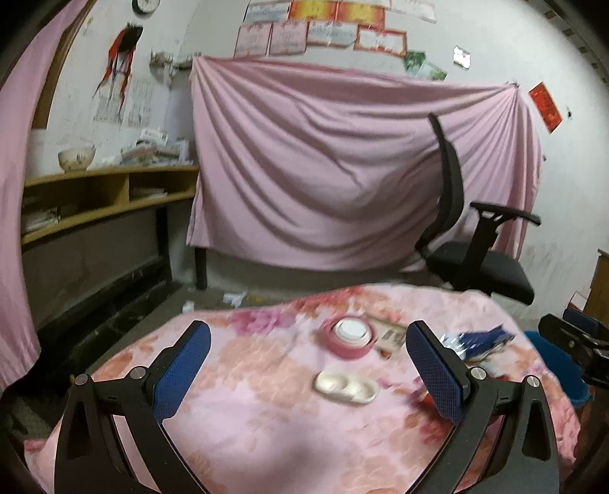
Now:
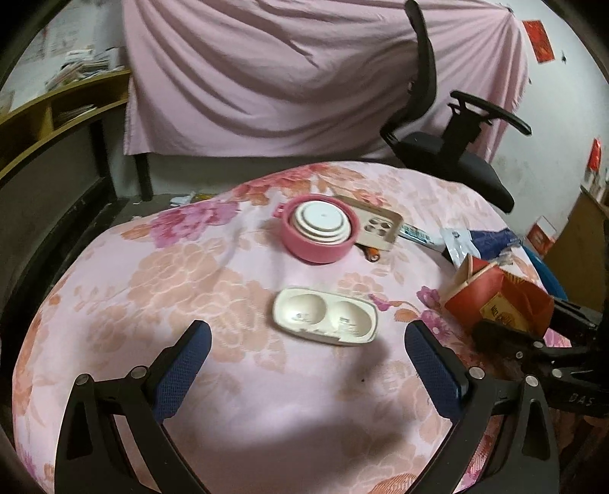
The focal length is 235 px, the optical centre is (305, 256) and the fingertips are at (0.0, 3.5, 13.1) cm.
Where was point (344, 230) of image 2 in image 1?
[366, 338]
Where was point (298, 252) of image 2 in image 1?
[335, 350]
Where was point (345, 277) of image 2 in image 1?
[363, 367]
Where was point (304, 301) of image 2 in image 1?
[335, 377]
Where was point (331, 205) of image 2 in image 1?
[359, 322]
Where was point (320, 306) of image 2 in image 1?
[344, 381]
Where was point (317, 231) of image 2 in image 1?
[348, 338]
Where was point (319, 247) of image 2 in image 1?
[348, 348]
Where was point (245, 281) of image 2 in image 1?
[299, 365]
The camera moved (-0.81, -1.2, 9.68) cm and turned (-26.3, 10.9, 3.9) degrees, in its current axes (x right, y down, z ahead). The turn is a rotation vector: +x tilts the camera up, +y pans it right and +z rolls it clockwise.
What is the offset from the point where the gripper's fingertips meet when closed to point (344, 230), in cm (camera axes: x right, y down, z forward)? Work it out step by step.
In image 1: (366, 338)
Lens distortion: too large to triangulate
Depth ≈ 16.6 cm
Right of the camera = (x - centre x) · depth / focal length = (344 - 305) · 16.6 / 235 = 2.8 cm
Down from the camera = (y - centre y) · depth / focal length = (230 - 256) · 16.6 / 235 = -1.8 cm
From the fingertips = (right, down, depth) - fingertips = (2.8, -1.8, 16.6) - (0.0, 3.5, 13.1) = (2.8, -5.3, 3.5) cm
Between the fingers? no
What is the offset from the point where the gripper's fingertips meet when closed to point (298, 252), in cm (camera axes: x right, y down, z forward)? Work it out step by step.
In image 1: (335, 350)
Lens distortion: too large to triangulate
Depth ≈ 16.1 cm
Right of the camera = (x - centre x) · depth / focal length = (298 - 305) · 16.1 / 235 = -0.5 cm
Down from the camera = (y - centre y) · depth / focal length = (252 - 256) · 16.1 / 235 = -0.3 cm
From the fingertips = (right, down, depth) - fingertips = (-0.5, -0.3, 16.1) - (0.0, 3.5, 13.1) = (-0.5, -3.8, 3.0) cm
Between the fingers? no
